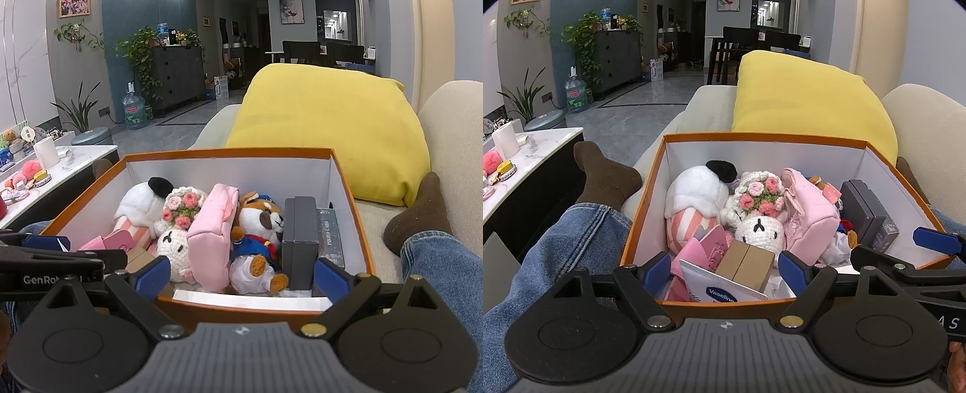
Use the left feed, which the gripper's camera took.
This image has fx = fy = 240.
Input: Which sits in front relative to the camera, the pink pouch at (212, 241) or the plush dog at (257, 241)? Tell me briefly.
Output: The pink pouch is nearer the lens.
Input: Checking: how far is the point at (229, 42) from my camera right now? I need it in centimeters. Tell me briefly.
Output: It's roughly 384.3 cm from the lens.
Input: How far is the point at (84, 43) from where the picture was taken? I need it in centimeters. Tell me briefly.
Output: Close to 185.4 cm.
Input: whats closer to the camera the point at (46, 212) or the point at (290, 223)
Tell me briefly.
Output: Looks like the point at (290, 223).
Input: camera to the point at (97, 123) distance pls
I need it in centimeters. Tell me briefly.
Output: It's 234.9 cm away.
